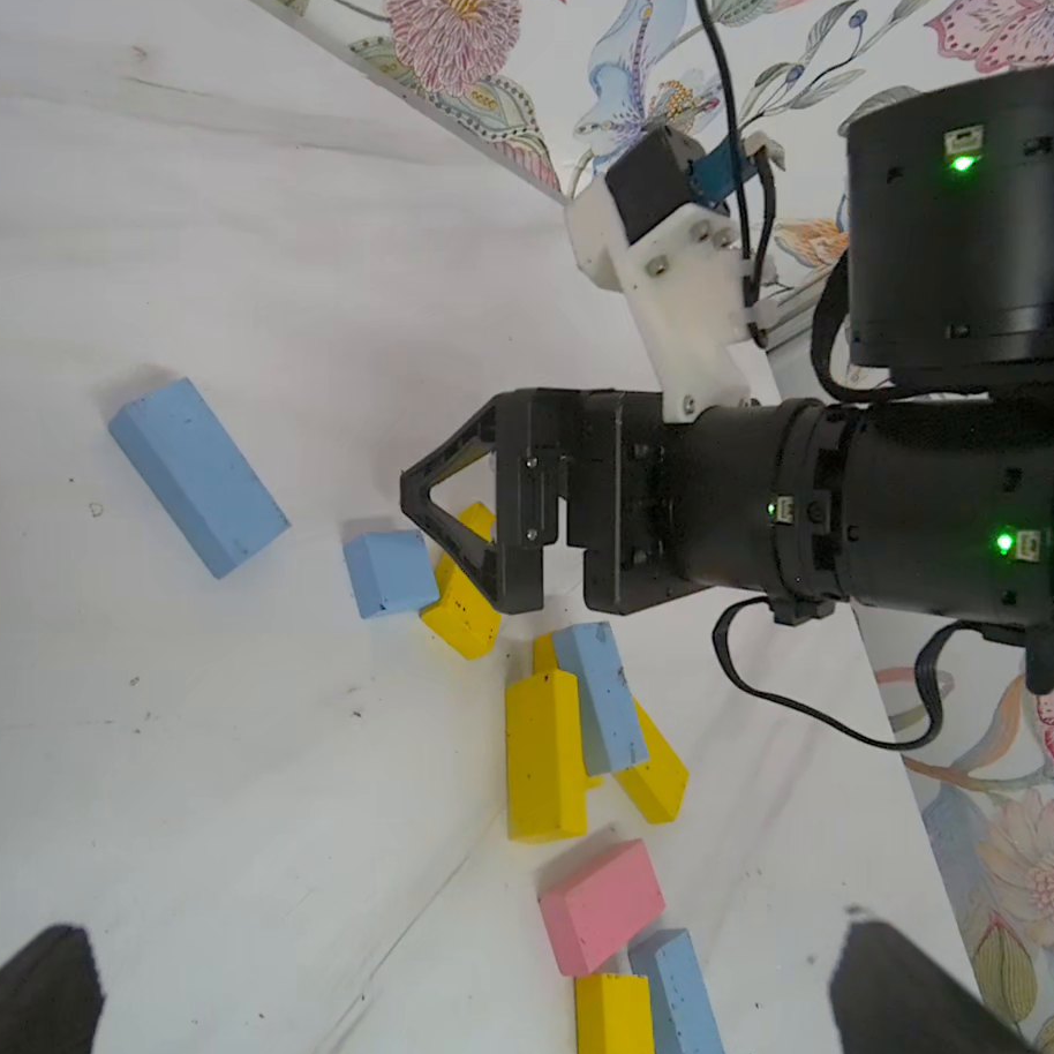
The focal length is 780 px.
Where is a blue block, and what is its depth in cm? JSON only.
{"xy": [170, 431], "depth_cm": 25.5}
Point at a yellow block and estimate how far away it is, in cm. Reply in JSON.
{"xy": [615, 1047], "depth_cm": 28.9}
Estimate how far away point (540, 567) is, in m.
0.245
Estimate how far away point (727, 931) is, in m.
0.386
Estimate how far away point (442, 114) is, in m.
0.532
